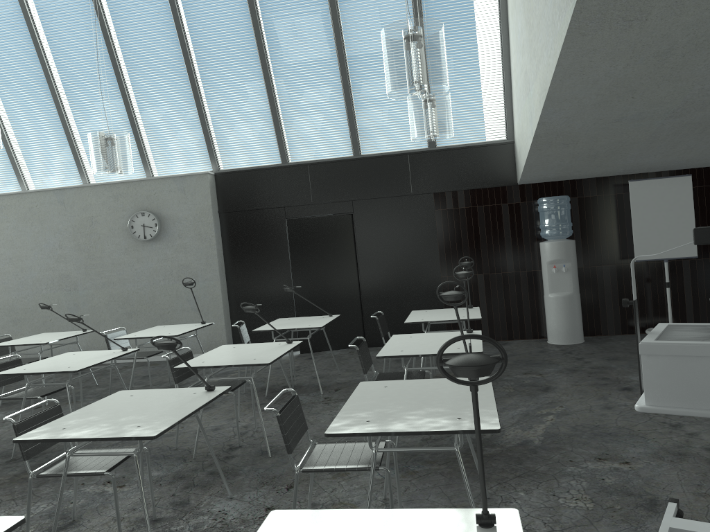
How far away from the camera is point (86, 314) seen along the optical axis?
28.6 ft

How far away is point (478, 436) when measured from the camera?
144 centimetres

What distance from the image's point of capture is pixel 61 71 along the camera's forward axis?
27.0 feet

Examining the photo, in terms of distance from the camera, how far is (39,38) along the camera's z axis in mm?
8105

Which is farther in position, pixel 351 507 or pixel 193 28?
pixel 193 28

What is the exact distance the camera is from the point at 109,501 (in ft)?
12.1

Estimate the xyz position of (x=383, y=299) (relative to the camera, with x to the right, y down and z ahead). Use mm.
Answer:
(373, 447, 8174)

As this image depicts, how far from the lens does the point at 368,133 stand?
803 cm

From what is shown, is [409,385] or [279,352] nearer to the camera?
[409,385]

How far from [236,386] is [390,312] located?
3.79 meters

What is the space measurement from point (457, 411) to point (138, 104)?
714cm

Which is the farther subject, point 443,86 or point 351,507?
point 443,86

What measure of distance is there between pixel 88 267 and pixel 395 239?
4.34 meters

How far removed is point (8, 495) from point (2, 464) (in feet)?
2.46

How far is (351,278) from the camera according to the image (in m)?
8.26

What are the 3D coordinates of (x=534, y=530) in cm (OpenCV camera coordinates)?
(85, 126, 292)

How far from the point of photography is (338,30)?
7.57 m

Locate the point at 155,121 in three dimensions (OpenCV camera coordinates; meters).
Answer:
(-2.71, -1.96, 8.35)

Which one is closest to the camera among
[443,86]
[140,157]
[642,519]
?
[642,519]

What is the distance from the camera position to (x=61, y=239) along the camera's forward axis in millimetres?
8700

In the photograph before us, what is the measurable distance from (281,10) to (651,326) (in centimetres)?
603

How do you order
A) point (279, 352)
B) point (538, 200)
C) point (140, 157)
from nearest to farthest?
point (279, 352), point (538, 200), point (140, 157)

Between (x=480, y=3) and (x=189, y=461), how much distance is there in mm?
6011
